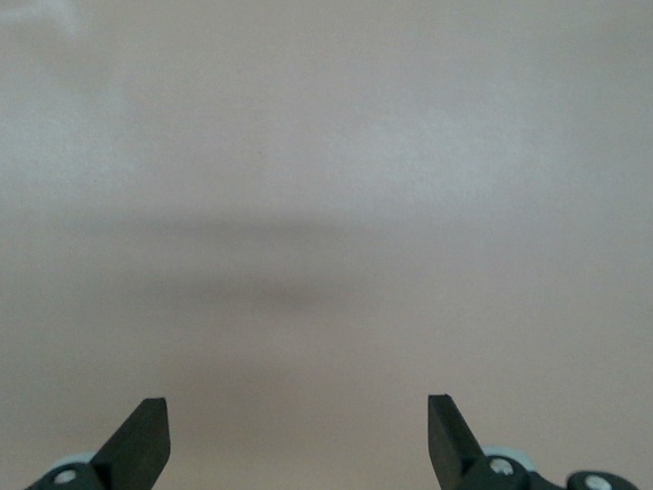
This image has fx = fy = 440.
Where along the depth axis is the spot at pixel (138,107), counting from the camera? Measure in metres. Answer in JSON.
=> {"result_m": 0.608}
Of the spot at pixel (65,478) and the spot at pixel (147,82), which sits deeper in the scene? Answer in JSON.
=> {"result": "spot at pixel (147,82)"}
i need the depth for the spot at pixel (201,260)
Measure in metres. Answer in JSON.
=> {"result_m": 0.630}
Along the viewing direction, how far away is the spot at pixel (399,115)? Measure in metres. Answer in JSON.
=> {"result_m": 0.579}
